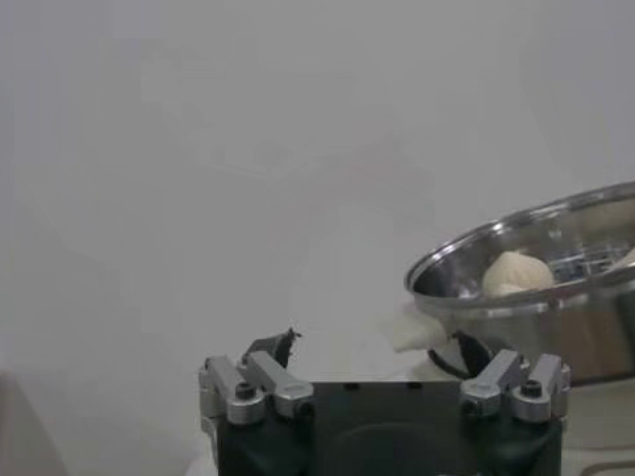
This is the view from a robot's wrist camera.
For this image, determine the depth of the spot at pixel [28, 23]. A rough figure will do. About 65 cm from the camera.
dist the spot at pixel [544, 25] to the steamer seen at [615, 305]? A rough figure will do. Somewhere around 58 cm.
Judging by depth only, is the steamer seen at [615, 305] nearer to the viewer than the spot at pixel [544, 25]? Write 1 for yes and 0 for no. 1
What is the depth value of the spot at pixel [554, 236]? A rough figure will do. Roughly 48 cm from the viewpoint.
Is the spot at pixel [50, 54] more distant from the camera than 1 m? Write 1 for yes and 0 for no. 0
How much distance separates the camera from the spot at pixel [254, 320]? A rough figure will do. 71 cm or so.
